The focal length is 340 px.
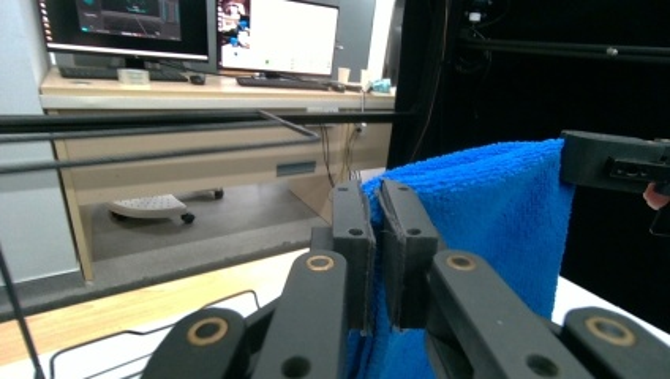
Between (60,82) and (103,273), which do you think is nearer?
(60,82)

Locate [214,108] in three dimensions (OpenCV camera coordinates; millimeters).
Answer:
(-469, -316, 1324)

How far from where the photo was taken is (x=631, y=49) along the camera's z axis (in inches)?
39.37

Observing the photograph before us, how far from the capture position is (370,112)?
4.528 ft

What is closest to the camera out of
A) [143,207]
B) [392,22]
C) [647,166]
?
[647,166]

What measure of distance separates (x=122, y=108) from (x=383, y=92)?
1.277 metres

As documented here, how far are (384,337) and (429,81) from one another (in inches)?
59.82

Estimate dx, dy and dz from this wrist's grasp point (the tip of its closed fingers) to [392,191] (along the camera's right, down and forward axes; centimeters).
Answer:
(0.7, -0.7, -1.6)

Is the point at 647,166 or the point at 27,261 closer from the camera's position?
the point at 647,166

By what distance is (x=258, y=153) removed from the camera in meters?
1.553

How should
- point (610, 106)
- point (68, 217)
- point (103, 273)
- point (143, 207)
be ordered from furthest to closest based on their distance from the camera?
point (143, 207) > point (103, 273) > point (68, 217) > point (610, 106)

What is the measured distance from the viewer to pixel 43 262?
1192mm

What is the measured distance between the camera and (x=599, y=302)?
0.539 metres

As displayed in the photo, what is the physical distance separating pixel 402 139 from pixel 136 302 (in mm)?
1327

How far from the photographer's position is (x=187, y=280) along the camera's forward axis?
513 millimetres

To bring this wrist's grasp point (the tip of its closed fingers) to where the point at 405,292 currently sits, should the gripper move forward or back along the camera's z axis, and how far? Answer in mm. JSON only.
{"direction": "back", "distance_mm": 35}

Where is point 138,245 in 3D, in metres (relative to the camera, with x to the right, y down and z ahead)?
(-0.910, 0.258, 1.574)

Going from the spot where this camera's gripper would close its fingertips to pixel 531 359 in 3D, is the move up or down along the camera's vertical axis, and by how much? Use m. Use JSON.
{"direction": "down", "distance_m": 0.017}

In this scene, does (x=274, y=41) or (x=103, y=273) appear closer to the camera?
(x=103, y=273)

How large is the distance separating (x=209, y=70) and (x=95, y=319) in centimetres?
159.9

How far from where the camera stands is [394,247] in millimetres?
81

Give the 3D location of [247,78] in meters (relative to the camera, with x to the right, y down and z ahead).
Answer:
(-0.433, -0.549, 1.682)

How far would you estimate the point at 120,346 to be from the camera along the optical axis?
0.377 metres

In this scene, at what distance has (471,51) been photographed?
1454 millimetres

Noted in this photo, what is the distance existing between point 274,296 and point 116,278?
1191mm

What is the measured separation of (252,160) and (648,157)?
58.52 inches

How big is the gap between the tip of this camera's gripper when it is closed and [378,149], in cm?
177.7
